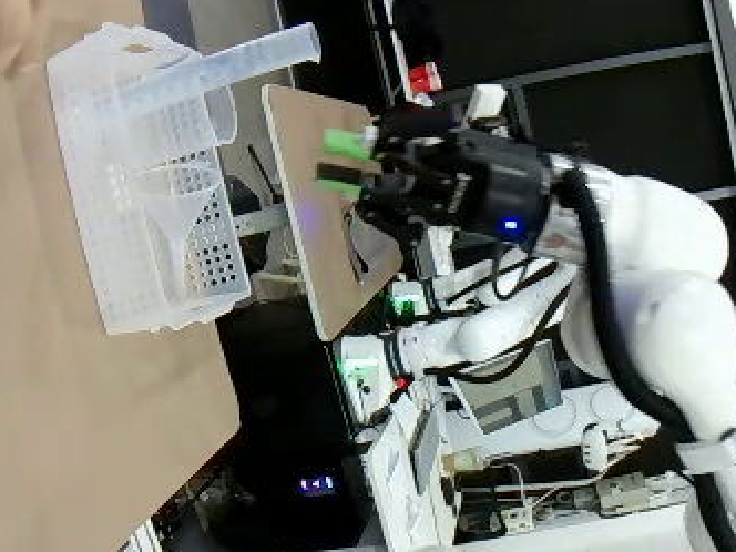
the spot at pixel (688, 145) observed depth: 465 centimetres.
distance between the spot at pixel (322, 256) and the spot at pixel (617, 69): 345 centimetres.
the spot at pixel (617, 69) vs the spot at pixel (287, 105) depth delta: 280 centimetres.
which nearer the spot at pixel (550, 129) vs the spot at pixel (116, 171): The spot at pixel (116, 171).
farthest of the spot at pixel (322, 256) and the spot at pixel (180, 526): The spot at pixel (180, 526).
